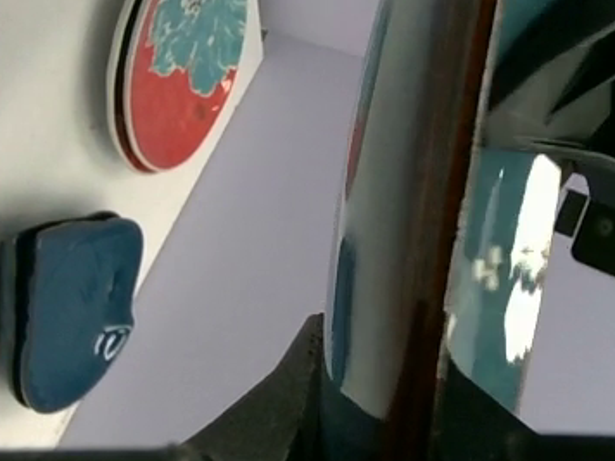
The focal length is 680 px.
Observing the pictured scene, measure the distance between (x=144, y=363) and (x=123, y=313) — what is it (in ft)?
0.38

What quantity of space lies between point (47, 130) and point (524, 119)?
0.39m

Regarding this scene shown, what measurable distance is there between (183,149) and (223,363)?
8.86 inches

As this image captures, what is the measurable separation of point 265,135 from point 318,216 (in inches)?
5.13

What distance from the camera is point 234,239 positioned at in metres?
0.78

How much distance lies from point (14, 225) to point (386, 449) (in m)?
0.47

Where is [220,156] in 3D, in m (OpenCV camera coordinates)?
(-0.103, -0.089, 0.831)

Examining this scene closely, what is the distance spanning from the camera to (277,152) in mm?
832

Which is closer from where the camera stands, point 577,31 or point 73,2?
point 577,31

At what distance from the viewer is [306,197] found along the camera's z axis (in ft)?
2.64

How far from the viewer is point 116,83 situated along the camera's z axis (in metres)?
0.52

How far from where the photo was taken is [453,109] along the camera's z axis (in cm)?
7.8

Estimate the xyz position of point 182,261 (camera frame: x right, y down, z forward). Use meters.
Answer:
(-0.137, 0.034, 0.770)

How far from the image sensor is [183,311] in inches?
29.26

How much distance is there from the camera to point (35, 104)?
18.57 inches

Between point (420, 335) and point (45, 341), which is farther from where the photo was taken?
point (45, 341)

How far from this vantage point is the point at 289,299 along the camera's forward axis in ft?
2.45

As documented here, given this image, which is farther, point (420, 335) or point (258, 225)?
point (258, 225)

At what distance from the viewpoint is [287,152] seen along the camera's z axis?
83.2cm

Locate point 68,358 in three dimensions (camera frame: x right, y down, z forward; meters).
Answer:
(-0.186, 0.100, 0.549)

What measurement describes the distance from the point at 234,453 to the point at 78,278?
0.48 meters

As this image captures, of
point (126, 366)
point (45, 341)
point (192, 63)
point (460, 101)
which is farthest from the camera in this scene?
point (126, 366)

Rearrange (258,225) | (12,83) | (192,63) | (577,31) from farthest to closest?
(258,225) → (192,63) → (12,83) → (577,31)
